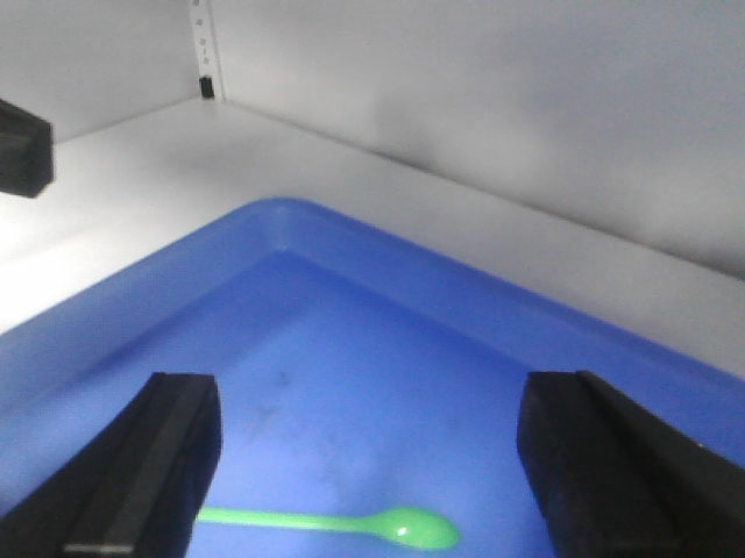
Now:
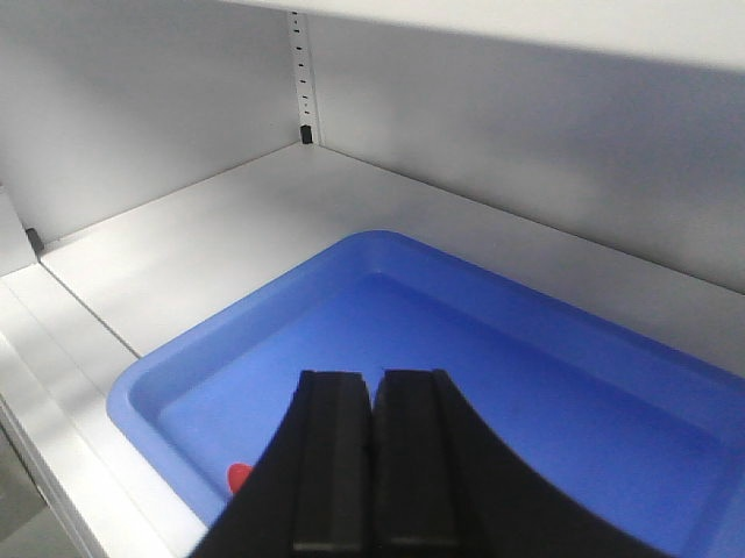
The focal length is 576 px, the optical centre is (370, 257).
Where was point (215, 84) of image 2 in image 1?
[84, 17]
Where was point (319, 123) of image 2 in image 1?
[222, 75]
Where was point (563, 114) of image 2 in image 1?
[511, 55]
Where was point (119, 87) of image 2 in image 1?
out of view
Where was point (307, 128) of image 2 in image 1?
[208, 80]
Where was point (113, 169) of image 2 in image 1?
out of view
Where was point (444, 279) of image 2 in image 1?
[366, 258]
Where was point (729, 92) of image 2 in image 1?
[714, 20]
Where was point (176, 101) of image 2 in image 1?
[29, 36]
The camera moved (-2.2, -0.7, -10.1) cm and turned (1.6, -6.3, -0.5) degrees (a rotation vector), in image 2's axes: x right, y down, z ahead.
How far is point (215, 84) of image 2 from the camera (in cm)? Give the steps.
Match in image 1: (84, 17)
Lens distortion: small
Without the rotation = (84, 17) rotated by (-1.6, 6.3, 0.5) degrees = (164, 44)
Shift in x = 164 - 215 = -51 px
Pixels from centre = 164 - 370 = -206 px
Depth = (focal length * move right - pixels from centre * move ahead) / shift = (576 * (-2.2) - (-206) * (-10.1)) / (-51) = (-1267.2 - 2080.6) / (-51) = -3347.8 / (-51) = 65.6 cm
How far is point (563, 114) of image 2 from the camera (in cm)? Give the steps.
Match in image 1: (511, 55)
Lens distortion: small
Without the rotation = (511, 55) rotated by (-1.6, 6.3, 0.5) degrees = (580, 68)
Shift in y = 68 - 114 = -46 px
Pixels from centre = 68 - 257 = -189 px
Depth = (focal length * move down - pixels from centre * move ahead) / shift = (576 * (-0.7) - (-189) * (-10.1)) / (-46) = (-403.2 - 1908.9) / (-46) = -2312.1 / (-46) = 50.3 cm
